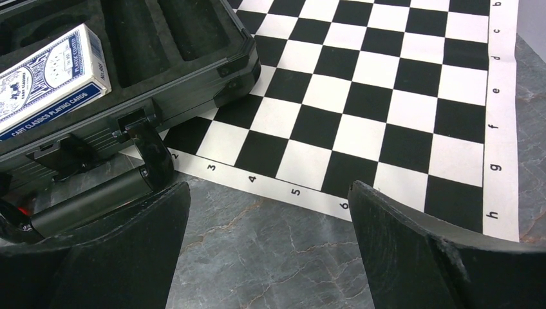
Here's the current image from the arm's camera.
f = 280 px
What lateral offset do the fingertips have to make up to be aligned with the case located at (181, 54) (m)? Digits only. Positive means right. -0.071
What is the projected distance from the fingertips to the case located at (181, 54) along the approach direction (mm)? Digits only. 122
